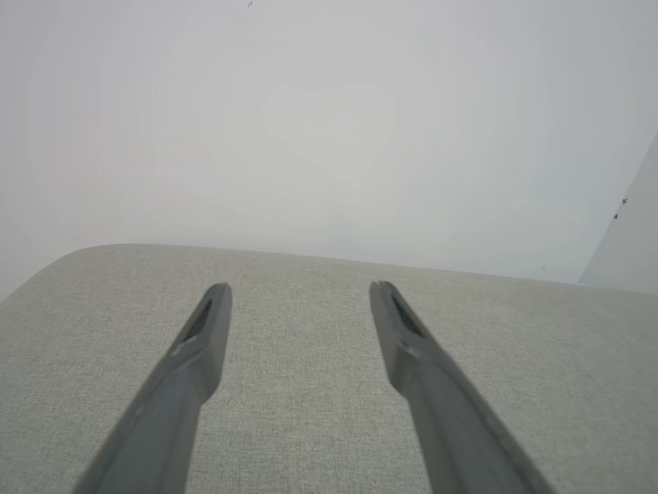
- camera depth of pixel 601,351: 14 in
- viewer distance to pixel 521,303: 17 in
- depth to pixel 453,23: 20 in
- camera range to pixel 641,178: 28 in
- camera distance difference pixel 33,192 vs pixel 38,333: 9 in
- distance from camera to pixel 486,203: 27 in
